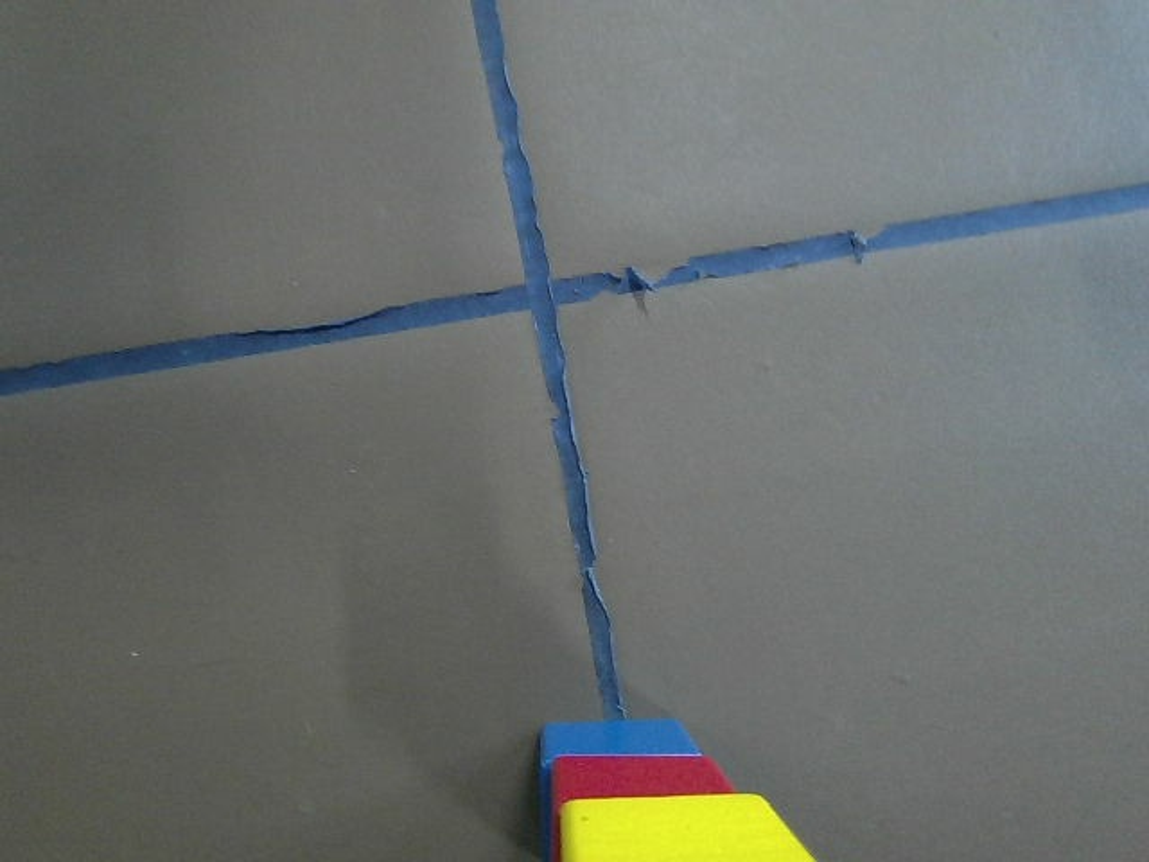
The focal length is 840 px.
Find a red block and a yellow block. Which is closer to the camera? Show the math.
Red block: at (600, 776), depth ≈ 23.8 cm
Yellow block: at (593, 826), depth ≈ 20.4 cm
Depths: 20.4 < 23.8
Closer to the camera: yellow block
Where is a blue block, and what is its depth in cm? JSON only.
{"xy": [636, 735], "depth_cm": 28.1}
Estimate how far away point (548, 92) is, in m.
0.329
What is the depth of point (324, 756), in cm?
29.8
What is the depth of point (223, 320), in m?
0.314
